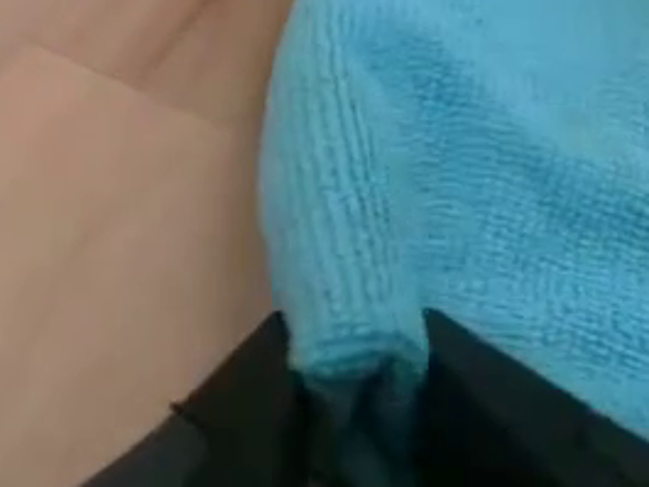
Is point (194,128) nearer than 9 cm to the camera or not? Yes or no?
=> No
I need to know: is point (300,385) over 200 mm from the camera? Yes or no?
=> No
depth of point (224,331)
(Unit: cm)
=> About 13.0 cm
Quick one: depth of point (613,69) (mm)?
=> About 179 mm
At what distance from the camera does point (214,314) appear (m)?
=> About 0.132 m
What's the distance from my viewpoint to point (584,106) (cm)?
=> About 17.0 cm
